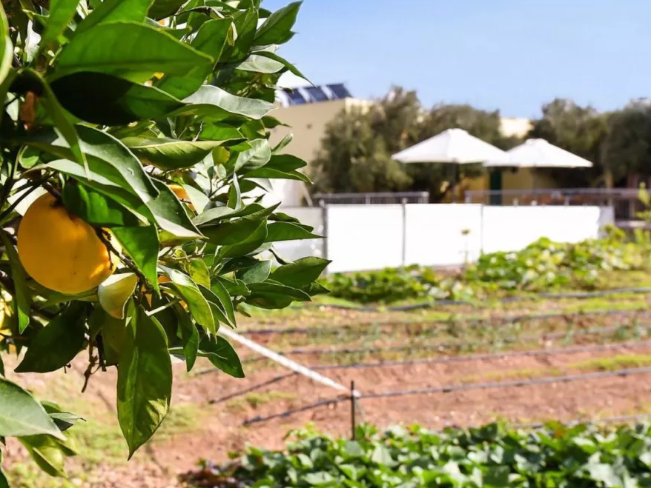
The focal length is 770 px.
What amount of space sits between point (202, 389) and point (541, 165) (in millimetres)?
13053

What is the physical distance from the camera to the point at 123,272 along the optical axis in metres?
0.62

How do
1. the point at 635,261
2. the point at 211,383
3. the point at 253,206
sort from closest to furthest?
the point at 253,206, the point at 211,383, the point at 635,261

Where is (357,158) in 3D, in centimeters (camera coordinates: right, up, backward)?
(81, 219, -1976)

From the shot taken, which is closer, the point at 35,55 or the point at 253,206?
the point at 35,55

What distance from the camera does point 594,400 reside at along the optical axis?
18.4ft

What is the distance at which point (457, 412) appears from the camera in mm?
5337

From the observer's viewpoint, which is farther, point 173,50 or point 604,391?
point 604,391

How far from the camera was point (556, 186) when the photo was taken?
2677cm

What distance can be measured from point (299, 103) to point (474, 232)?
10.1m

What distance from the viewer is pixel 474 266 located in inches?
428

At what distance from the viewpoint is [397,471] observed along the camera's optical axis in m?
3.57

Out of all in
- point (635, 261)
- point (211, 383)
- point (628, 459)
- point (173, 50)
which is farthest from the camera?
point (635, 261)

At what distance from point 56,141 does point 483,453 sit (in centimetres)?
364

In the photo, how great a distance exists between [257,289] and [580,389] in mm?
5476

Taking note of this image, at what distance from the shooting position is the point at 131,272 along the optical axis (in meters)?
0.62

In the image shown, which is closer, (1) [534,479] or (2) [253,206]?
(2) [253,206]

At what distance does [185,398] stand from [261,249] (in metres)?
4.39

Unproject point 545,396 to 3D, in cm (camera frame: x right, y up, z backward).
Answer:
(159, -111, -568)

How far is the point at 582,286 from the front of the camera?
9.90 m

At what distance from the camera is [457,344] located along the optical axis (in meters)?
6.99

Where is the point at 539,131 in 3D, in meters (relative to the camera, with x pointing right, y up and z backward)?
(6.91, 3.65, -25.30)

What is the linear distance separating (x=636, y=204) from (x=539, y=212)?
1150 centimetres
